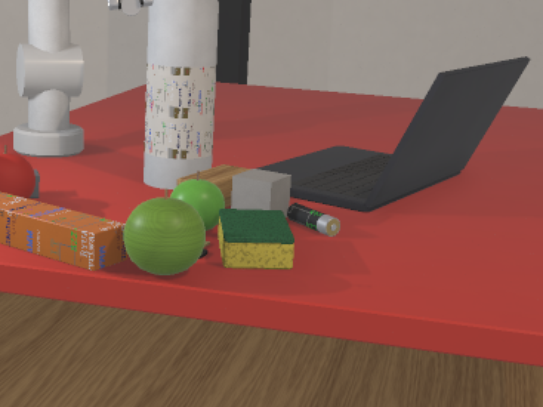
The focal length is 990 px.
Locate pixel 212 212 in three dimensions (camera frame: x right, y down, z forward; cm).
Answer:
(-6.2, 0.9, 103.8)

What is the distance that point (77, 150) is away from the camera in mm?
1401

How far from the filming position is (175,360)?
2.474 meters

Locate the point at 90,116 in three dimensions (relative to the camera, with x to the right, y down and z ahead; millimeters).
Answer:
(-318, -154, 1723)

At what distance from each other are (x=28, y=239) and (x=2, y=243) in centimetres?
4.0

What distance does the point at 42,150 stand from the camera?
1.370m

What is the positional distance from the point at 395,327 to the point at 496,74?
0.512 meters

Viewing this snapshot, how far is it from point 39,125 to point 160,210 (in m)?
0.556

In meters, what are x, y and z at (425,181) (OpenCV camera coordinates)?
(0.202, -0.029, 1.301)

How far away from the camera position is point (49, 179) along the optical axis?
4.110ft

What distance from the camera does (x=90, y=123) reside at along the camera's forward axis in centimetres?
165.4

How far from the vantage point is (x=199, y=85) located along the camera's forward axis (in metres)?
1.213

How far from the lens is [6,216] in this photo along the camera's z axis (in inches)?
38.19

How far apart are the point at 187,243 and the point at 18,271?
0.549 ft

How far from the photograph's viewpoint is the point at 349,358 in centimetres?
254.9

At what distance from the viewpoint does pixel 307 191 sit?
122.0cm
